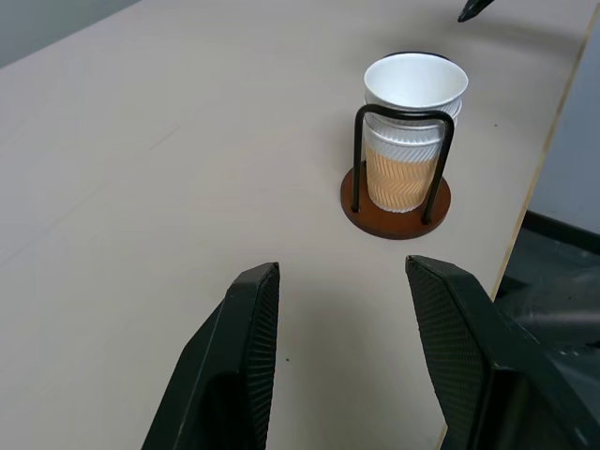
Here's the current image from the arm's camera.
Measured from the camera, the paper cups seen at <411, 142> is 26.0 centimeters away.
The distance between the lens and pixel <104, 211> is 36.5 centimeters.
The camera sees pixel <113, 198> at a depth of 37.5 centimeters.
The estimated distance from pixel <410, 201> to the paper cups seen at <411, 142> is 6.6 centimeters.
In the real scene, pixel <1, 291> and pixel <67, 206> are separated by 9.7 centimeters, point to point.
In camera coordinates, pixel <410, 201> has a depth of 31.2 centimeters.
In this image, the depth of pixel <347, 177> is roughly 34.9 centimeters.
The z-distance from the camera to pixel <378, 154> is 28.3 centimeters.
